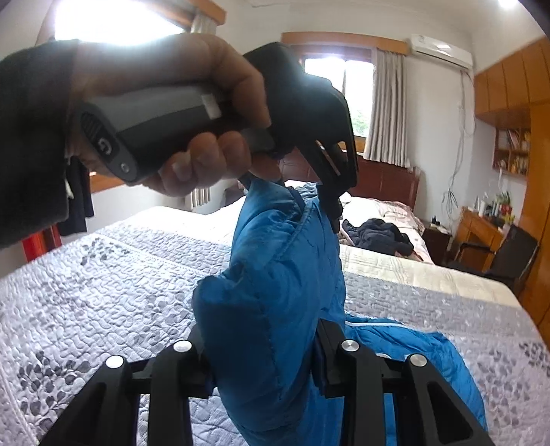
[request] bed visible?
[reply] yes
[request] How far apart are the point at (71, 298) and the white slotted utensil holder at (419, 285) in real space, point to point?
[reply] not visible
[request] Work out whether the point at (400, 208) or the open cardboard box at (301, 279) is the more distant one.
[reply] not in view
